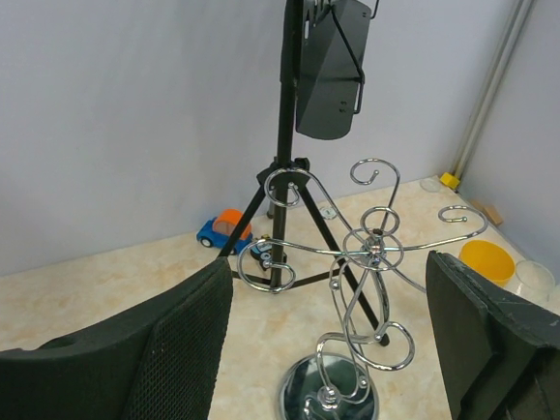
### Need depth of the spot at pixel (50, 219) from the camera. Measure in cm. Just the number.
71.2

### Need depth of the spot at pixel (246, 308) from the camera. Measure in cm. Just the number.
71.2

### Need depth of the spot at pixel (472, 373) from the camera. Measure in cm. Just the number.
9.6

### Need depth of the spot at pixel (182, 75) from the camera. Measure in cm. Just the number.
64.4

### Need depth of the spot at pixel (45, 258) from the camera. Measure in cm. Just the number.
75.5

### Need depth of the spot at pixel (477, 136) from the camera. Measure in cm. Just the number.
96.1

